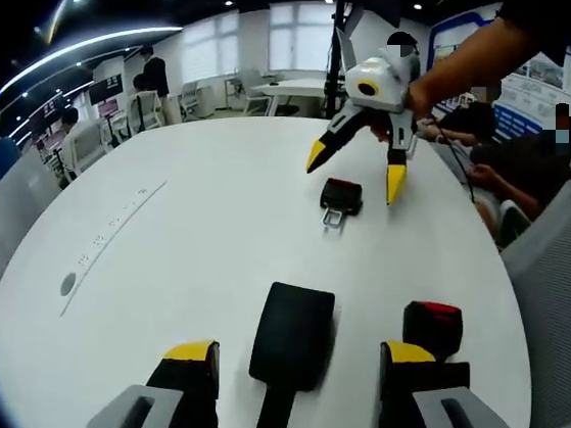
Question: Which sits further from the lens, the surface at (x=268, y=172) or the surface at (x=316, y=94)? Reply in plain English.
Answer: I think the surface at (x=316, y=94).

Question: Calculate the distance from the surface at (x=208, y=262) to the surface at (x=294, y=424). I need it in centimeters. Reply in plain English.
Answer: ~16.9 cm

Question: Would you say the surface at (x=389, y=120) is behind the surface at (x=233, y=315), depth-wise, from the camera's view? Yes or no?
Answer: yes

Question: Tell me the distance from the viewpoint to the surface at (x=208, y=262). I need it in centimeters. Reply in plain English.
Answer: About 20.8 cm from the camera.

Question: what is distance of the surface at (x=294, y=424) to the camera
I need it in centimeters. Reply in plain English.
Answer: Looks like 9.2 cm.

Question: What's the distance to the surface at (x=393, y=324) from the camera position? I need it in centimeters. Reply in plain English.
Answer: Depth: 14.7 cm.

Question: Roughly how far is the surface at (x=316, y=94) from the surface at (x=268, y=172) in the actual scene? I need it in centimeters. Reply in plain English.
Answer: That's roughly 154.0 cm.

